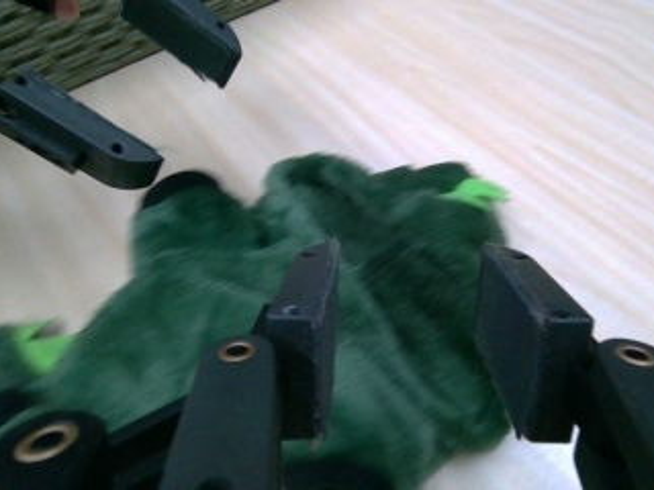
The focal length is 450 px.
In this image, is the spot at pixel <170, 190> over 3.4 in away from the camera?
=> yes
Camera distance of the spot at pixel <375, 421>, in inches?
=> 5.4 in
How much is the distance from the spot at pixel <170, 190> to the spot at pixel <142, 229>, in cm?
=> 2.0 cm
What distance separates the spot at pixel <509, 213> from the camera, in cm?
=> 21.3 cm
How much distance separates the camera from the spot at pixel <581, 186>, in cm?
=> 21.5 cm
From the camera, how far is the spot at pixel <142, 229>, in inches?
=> 7.6 in
